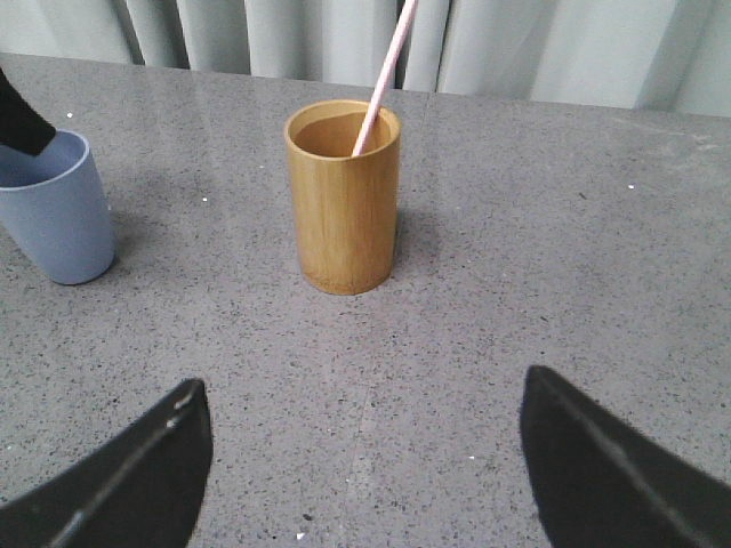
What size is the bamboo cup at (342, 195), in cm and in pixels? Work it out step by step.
Actual size ≈ 14.6 cm
Opposite edges: (342, 101), (342, 293)
Size in the image = 293 − 101 = 192 px
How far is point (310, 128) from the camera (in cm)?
40.8
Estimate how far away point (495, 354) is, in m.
0.407
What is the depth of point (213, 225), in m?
0.511
